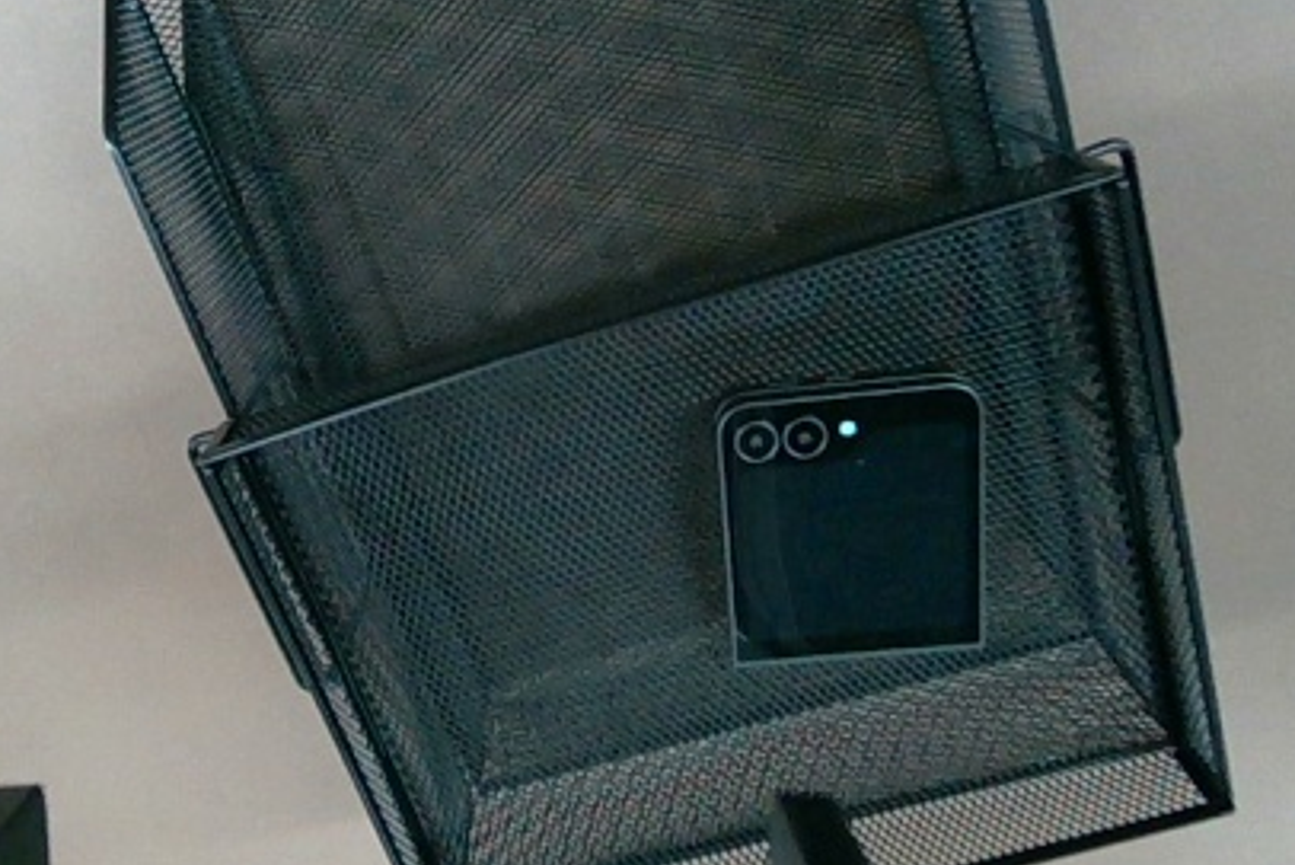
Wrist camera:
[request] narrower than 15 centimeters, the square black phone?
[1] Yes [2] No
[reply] 1
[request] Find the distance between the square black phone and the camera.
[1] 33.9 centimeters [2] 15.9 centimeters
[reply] 1
